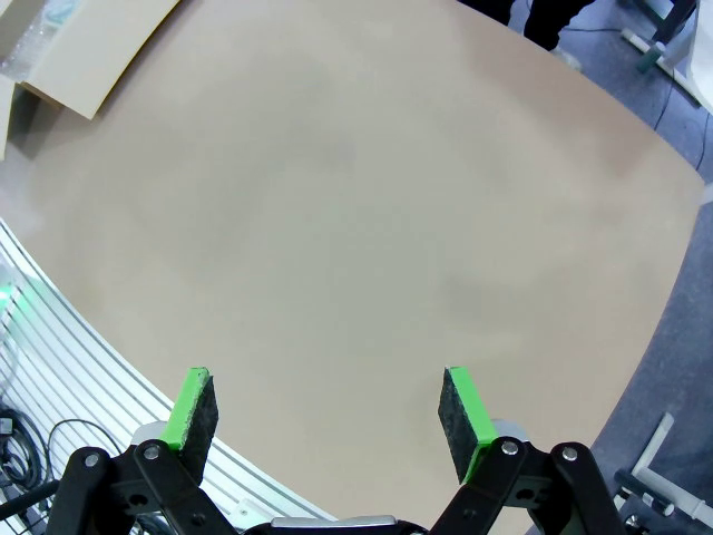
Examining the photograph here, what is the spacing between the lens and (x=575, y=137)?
403mm

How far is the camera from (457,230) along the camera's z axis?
0.403 metres

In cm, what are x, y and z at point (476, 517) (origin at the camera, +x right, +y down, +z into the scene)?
(2.4, 5.0, 7.0)

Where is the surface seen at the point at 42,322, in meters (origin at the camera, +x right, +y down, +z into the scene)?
(-0.573, 0.086, 0.573)

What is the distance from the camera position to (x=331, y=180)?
412 mm

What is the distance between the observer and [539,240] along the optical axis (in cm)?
39.7

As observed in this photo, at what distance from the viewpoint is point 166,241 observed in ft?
1.384

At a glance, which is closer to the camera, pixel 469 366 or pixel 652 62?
pixel 469 366

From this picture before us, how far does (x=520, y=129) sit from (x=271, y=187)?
0.933ft

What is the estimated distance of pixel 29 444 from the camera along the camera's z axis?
0.556 metres

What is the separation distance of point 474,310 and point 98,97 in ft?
1.721

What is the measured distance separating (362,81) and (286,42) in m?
0.109

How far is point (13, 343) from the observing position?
57.6 cm

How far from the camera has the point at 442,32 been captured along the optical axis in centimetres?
42.3

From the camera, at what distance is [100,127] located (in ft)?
1.462

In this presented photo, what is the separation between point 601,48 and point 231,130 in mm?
1708

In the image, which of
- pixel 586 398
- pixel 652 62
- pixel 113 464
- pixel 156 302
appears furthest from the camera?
pixel 652 62

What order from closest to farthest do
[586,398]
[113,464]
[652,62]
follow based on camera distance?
[113,464]
[586,398]
[652,62]

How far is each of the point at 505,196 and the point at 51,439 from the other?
85.1cm

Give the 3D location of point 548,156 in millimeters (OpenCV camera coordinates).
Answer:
(214, -133, 403)

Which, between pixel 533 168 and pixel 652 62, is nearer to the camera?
pixel 533 168

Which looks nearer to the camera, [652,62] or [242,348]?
[242,348]

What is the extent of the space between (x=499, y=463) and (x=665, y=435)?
1676mm
